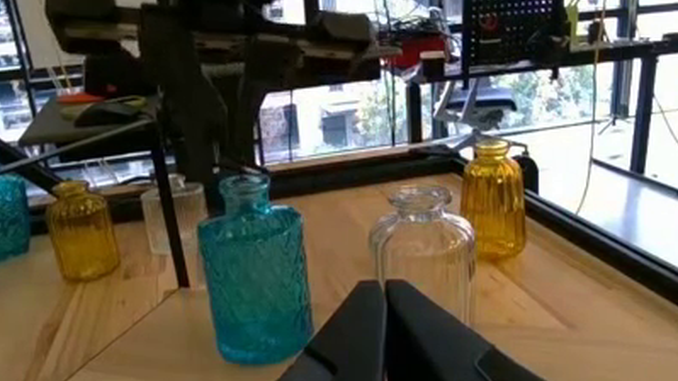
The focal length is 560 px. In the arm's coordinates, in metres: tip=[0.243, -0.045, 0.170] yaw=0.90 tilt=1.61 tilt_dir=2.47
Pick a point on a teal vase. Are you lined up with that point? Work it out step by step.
Teal vase: pixel (250, 269)
Spot straight below the gripper: below the image
Offset right in the image ≈ -0.065 m
Offset up in the image ≈ 0.198 m
Image right, in the arm's axes = (cos(yaw), sin(yaw)) = (cos(0.90), sin(0.90)) = (0.622, 0.783)
Image up, in the arm's axes = (-sin(yaw), cos(yaw)) = (-0.783, 0.622)
Move = offset right * image right + offset up * image up = -0.065 * (0.622, 0.783) + 0.198 * (-0.783, 0.622) = (-0.195, 0.072) m
Target = tip + move = (0.243, -0.045) + (-0.195, 0.072) = (0.048, 0.027) m
Length of the move = sqrt((-0.195)^2 + 0.072^2) = 0.208 m
Lined up (within 0.02 m)? 0.208 >= 0.02, so no
